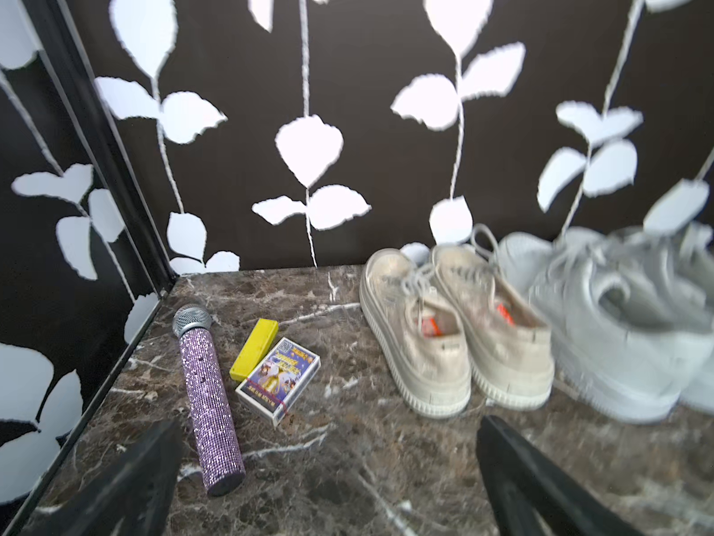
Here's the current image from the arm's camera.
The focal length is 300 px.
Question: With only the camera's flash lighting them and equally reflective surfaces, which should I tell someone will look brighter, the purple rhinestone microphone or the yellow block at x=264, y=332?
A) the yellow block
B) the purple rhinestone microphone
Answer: B) the purple rhinestone microphone

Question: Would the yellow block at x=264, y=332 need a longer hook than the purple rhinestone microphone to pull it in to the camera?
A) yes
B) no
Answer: A) yes

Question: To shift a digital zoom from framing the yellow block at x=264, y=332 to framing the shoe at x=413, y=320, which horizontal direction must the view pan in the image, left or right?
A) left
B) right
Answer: B) right

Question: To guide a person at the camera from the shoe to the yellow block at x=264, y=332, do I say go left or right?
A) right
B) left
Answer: B) left

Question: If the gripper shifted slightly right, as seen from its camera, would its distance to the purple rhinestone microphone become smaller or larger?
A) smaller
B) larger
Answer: B) larger

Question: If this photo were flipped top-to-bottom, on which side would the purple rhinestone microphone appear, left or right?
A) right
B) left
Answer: B) left

